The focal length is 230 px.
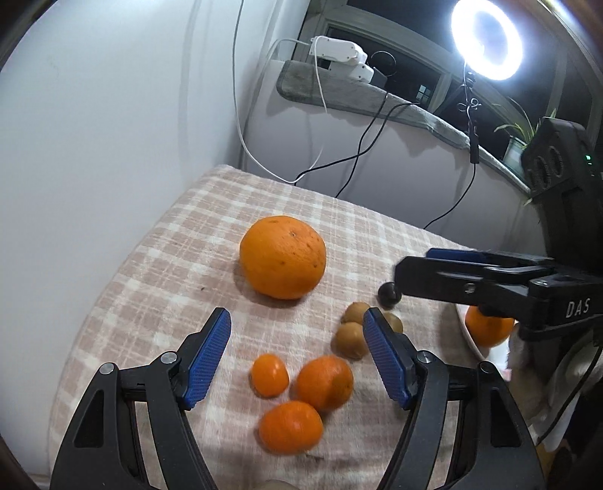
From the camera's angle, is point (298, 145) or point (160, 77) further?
point (298, 145)

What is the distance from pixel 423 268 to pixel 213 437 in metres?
0.15

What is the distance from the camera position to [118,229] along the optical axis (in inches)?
6.13

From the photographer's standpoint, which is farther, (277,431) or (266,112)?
(266,112)

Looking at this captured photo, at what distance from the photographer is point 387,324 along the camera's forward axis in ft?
0.30

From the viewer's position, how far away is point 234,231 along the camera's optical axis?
0.24 meters

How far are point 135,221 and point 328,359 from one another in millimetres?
203

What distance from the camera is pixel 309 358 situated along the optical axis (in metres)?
0.16

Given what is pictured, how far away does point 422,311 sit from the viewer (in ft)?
0.74

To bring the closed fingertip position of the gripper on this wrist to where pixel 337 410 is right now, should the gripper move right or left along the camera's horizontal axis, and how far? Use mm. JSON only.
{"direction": "right", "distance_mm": 28}

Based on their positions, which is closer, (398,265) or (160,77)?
(398,265)

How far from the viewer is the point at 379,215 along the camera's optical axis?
0.35 m

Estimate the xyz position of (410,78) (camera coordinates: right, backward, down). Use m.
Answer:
(0.661, -0.956, -1.003)

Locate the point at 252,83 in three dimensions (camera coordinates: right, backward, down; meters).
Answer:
(-0.086, -0.359, -0.323)

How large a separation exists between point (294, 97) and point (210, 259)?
35.4 cm

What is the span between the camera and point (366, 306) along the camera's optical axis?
7.39 inches

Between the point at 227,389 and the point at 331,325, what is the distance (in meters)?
0.10

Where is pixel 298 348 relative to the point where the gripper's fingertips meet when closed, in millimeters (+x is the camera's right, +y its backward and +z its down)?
(1, -33, 39)

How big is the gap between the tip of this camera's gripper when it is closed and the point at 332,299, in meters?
0.09

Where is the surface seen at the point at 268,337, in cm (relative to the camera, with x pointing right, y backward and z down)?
(-2.1, -16.4, 6.5)

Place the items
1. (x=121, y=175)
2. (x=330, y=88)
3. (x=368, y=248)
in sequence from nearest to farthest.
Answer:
(x=121, y=175)
(x=368, y=248)
(x=330, y=88)

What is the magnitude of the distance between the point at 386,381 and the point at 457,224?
60.8 centimetres

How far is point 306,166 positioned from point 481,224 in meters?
0.51

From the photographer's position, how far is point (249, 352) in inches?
5.93

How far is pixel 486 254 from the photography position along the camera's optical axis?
13.4cm

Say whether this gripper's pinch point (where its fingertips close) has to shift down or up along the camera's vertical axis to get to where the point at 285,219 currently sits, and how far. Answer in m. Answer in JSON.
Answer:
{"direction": "up", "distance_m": 0.060}

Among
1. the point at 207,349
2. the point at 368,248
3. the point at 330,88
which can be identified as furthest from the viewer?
the point at 330,88
